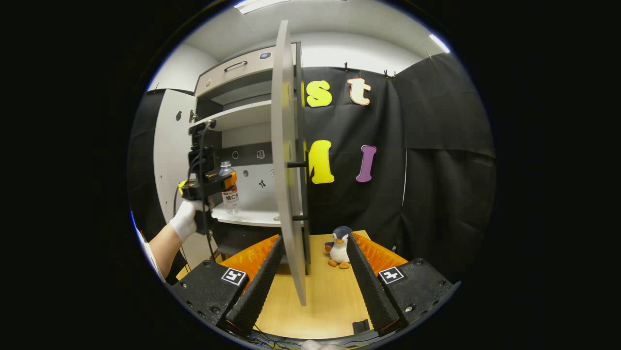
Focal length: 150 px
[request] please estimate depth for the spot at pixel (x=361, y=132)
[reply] About 93.6 centimeters
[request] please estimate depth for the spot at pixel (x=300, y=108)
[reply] About 39.3 centimeters
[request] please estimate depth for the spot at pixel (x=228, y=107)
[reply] About 62.4 centimeters
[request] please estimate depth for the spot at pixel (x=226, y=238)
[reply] About 69.5 centimeters
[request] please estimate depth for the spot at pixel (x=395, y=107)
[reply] About 86.5 centimeters
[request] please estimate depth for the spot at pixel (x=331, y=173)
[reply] About 100.6 centimeters
